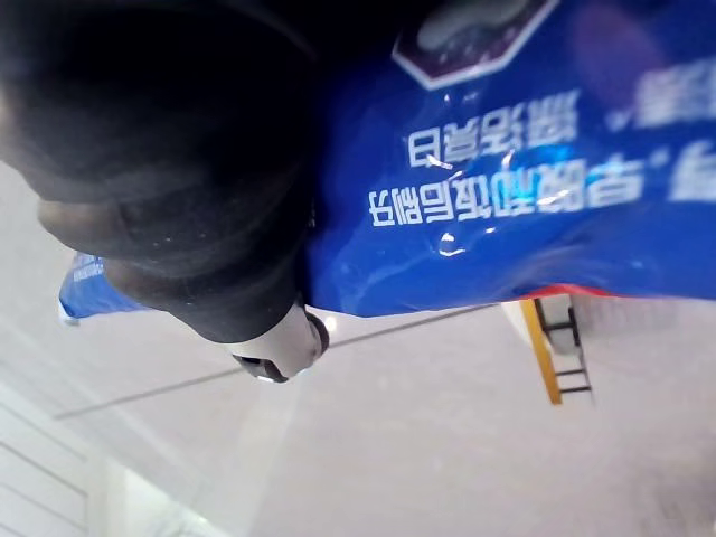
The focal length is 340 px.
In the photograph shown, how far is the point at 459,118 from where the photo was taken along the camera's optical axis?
0.06 metres

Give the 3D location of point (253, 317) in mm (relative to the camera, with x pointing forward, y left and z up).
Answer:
(81, 23, -9)

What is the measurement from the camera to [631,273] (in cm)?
5.9

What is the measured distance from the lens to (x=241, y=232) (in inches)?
2.52

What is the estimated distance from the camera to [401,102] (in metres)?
0.06

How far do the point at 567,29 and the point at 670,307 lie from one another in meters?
0.59

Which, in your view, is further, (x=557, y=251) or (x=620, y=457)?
(x=620, y=457)

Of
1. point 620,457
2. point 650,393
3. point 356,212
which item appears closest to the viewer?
point 356,212

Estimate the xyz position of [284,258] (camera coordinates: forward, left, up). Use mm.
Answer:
(77, 15, 5)

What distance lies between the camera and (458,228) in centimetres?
6.4

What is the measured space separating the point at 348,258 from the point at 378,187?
0.75 inches

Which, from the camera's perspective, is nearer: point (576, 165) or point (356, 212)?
point (576, 165)

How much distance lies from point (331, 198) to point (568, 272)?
0.05m

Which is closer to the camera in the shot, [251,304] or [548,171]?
[548,171]

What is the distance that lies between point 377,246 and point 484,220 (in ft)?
0.07

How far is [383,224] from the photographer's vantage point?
0.07 m

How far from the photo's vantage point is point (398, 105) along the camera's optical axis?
6.1 centimetres

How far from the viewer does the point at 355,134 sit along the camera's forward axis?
6.7 centimetres

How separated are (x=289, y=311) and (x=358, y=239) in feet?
0.09

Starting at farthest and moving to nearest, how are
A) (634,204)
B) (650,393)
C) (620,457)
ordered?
(620,457) > (650,393) > (634,204)

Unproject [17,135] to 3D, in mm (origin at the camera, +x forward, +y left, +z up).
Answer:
(51, 51, 22)

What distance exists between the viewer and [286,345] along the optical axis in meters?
0.09
